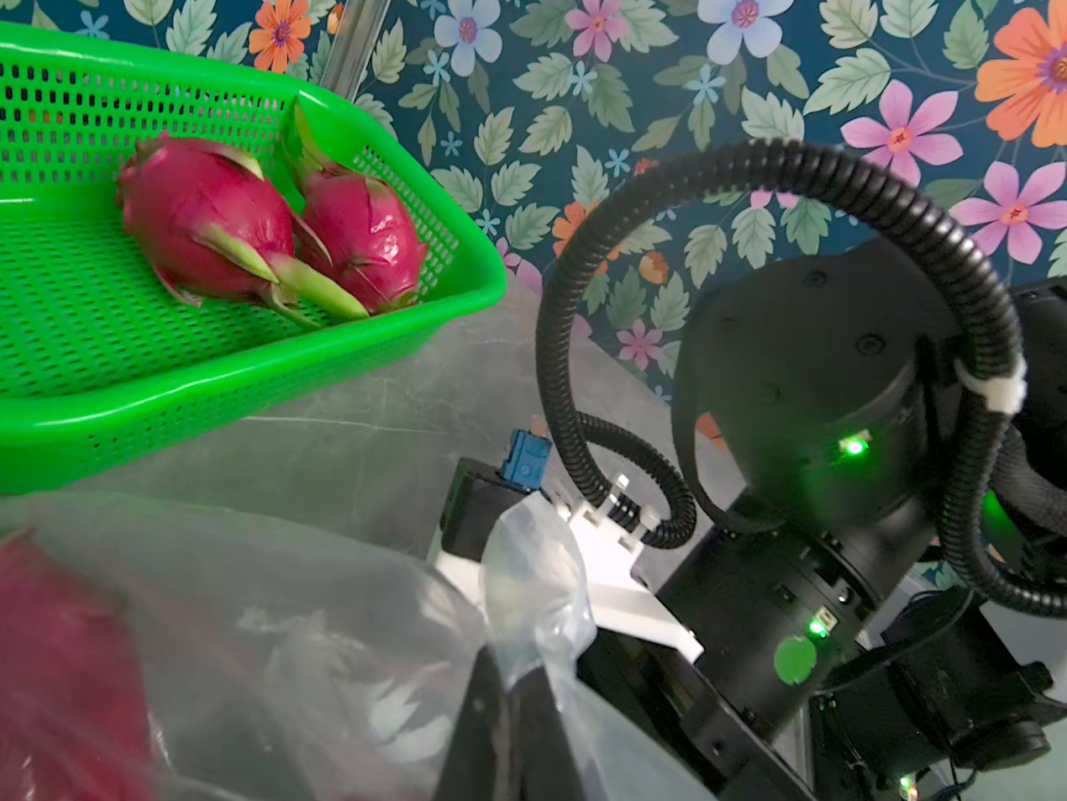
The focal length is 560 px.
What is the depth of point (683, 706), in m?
0.167
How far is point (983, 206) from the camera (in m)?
0.547
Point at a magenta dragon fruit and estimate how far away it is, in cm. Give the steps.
Position in the image: (211, 219)
Endpoints: (170, 290), (287, 204)
Apparent span = √((287 − 170)² + (290 − 204)²) = 145 px
Physical span ≈ 9.2 cm
Distance = focal length × physical span ÷ apparent span = 560 × 9.2 ÷ 145 = 35.5 cm
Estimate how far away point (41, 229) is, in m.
0.367
